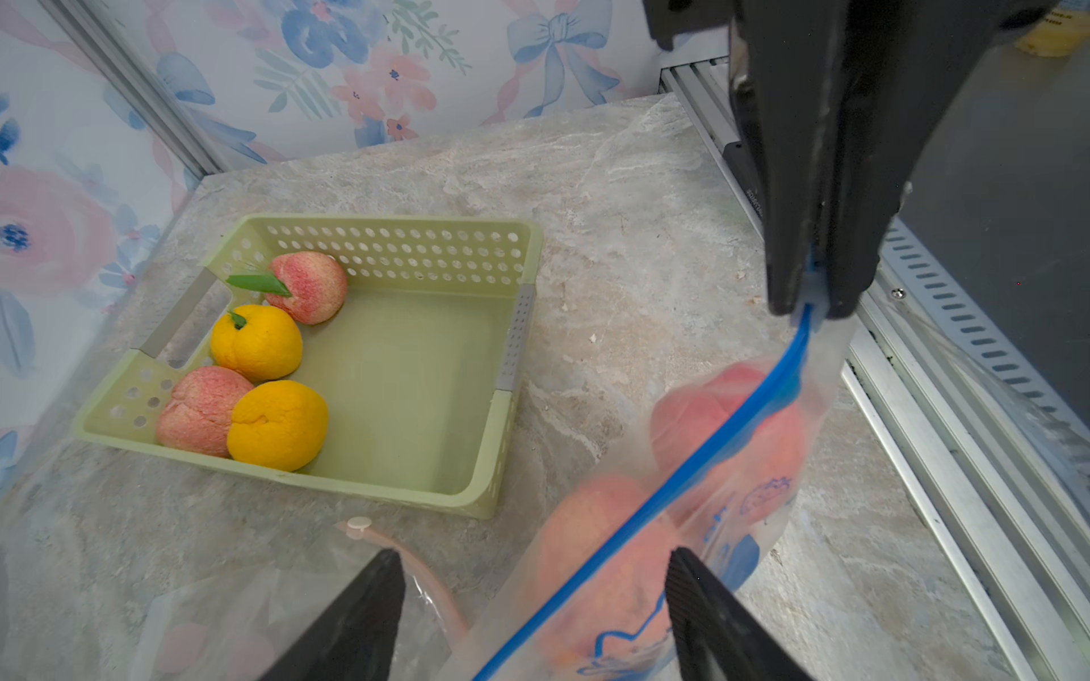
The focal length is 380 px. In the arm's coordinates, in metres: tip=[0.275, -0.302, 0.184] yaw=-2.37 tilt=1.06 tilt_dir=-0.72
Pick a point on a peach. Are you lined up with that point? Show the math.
Peach: pixel (312, 275)
Where the gripper would land if lowered straight down: (579, 593)
Offset right in the image ≈ -0.223 m
Offset up in the image ≈ 0.231 m
Image right, in the arm's axes = (cos(yaw), sin(yaw)) = (cos(-2.37), sin(-2.37)) = (-0.717, -0.697)
Image up, in the arm's axes = (-sin(yaw), cos(yaw)) = (0.697, -0.717)
Move = offset right × image right + offset up × image up = -0.223 × (-0.717, -0.697) + 0.231 × (0.697, -0.717) = (0.321, -0.010) m
Goal = tip + move = (0.275, -0.302) + (0.321, -0.010) = (0.596, -0.312) m
Distance to move = √(0.321² + (-0.010)²) = 0.321 m
Lined up (within 0.02 m)? 0.321 ≥ 0.02, so no
